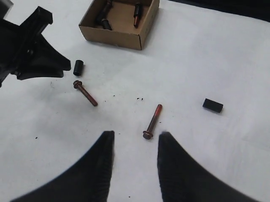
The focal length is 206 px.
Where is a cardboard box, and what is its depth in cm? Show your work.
Location: (113, 37)
Opposite edges: (84, 14), (151, 25)
Size in the image = sqrt((151 - 84)**2 + (25 - 14)**2) = 68 px
Physical size ~ 16.4 cm
Depth = focal length * physical size / size in the image = 206 * 16.4 / 68 = 49.7 cm
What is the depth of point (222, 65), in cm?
44.7
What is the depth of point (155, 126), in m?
0.401
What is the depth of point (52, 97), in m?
0.457
